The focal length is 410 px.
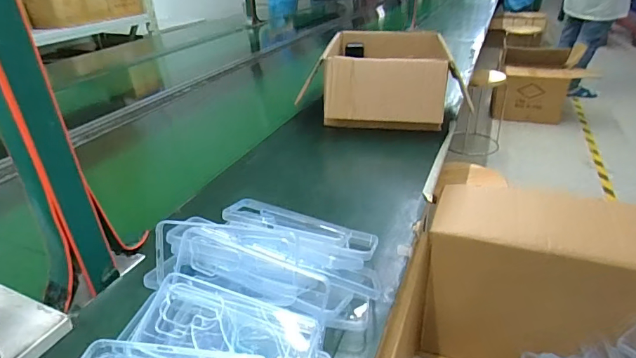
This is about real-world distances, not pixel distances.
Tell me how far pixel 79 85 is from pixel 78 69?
3.73 inches

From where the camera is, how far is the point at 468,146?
94.81 inches

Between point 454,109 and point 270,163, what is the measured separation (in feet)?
1.821

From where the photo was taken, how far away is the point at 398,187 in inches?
29.04

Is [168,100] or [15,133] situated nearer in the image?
[15,133]

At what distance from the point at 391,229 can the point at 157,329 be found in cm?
35.3

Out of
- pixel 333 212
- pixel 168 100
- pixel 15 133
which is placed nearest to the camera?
pixel 15 133

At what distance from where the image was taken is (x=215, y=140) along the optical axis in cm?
133.0

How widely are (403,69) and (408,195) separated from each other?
1.035 ft

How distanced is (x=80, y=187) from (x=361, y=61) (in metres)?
0.618

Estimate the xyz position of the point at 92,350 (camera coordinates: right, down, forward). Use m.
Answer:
(-0.213, 0.162, 0.385)

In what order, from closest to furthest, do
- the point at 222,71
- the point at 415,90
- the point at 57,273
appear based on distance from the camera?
the point at 57,273, the point at 415,90, the point at 222,71

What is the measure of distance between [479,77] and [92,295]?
2.188 m

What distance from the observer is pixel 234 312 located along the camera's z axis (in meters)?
0.434

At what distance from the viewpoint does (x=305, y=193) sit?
737mm

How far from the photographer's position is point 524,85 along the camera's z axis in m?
2.563

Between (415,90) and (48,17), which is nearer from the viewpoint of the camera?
(415,90)

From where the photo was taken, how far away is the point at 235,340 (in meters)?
0.420

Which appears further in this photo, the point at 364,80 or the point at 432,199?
the point at 364,80

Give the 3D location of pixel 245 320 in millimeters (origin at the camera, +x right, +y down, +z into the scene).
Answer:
(-77, 150, 431)

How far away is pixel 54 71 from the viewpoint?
7.544 ft

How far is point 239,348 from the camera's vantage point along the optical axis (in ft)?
1.368

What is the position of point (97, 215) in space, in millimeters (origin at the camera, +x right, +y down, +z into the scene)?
(-272, 45, 503)
